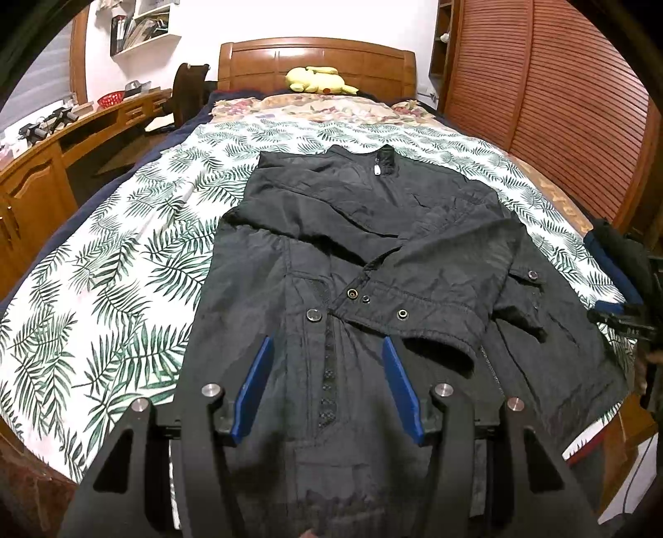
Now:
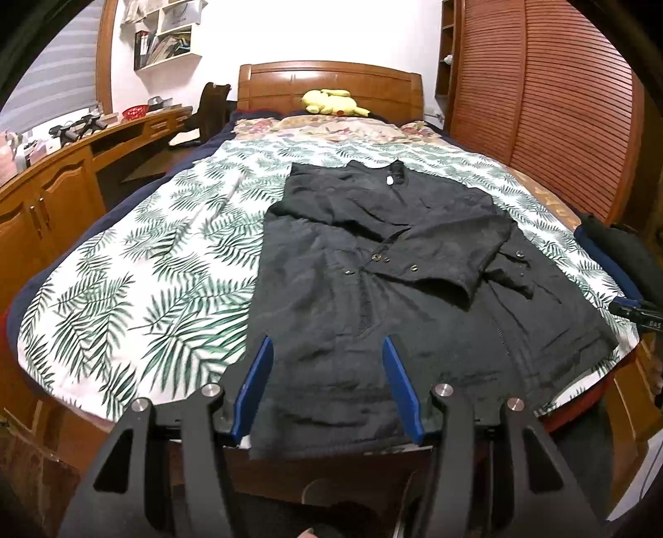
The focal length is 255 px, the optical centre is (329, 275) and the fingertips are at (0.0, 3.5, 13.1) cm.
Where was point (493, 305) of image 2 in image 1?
[501, 360]
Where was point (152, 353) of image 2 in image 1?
[92, 426]
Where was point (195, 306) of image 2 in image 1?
[126, 372]
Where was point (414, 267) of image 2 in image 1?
[402, 312]
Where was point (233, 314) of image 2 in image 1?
[162, 391]
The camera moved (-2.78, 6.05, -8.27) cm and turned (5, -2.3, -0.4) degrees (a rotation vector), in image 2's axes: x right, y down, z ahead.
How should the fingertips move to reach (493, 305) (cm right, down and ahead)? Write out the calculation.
Same point in image 1: (501, 360)
Lens distortion: too large to triangulate
Depth ≈ 25.9 cm
Right of the camera ≈ 19.6 cm
Down from the camera ≈ 3.6 cm
Offset = (right, down, depth) − fingertips = (19.6, 3.6, 25.9) − (0.0, 3.5, 13.1) = (19.6, 0.1, 12.8) cm
Between the fingers? no
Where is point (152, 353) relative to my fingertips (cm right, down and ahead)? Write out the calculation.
Same point in image 1: (92, 426)
Lens distortion: too large to triangulate
Depth ≈ 18.8 cm
Right of the camera ≈ -16.6 cm
Down from the camera ≈ 7.3 cm
Offset = (right, down, depth) − fingertips = (-16.6, 7.3, 18.8) − (0.0, 3.5, 13.1) = (-16.6, 3.8, 5.7) cm
Between the fingers? no
